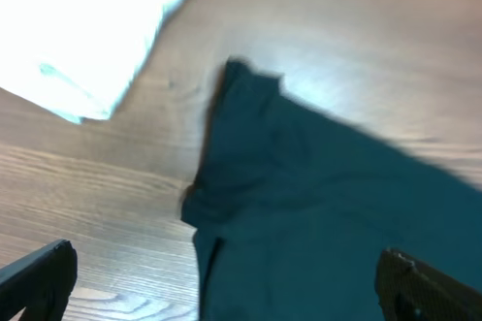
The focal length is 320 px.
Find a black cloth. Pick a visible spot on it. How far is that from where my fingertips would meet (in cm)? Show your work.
Where the fingertips would meet: at (225, 258), depth ≈ 9.5 cm
Black cloth: at (307, 198), depth ≈ 42.2 cm
Ahead = object depth − fingertip depth = 42.2 − 9.5 = 32.7 cm
Right of the fingertips ≈ 10.7 cm
Down from the fingertips ≈ 3.5 cm
Straight-line distance = √(ahead² + right² + down²) = √(32.7² + 10.7² + 3.5²) = 34.6 cm
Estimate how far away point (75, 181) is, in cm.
40.0
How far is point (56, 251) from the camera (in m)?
0.09
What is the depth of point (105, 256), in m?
0.41
